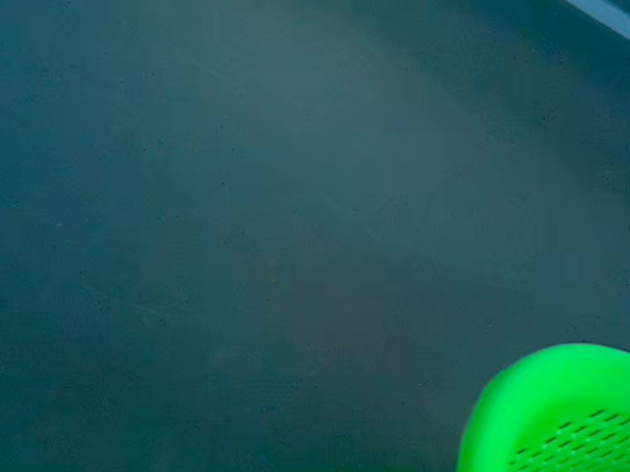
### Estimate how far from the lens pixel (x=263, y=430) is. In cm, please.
26.8 cm.

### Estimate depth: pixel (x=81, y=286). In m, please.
0.259 m.

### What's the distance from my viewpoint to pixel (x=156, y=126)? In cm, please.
30.7 cm.

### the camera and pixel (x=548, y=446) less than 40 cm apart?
Yes.

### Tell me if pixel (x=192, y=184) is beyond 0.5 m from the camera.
No.

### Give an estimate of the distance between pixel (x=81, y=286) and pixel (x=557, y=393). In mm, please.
189 mm.

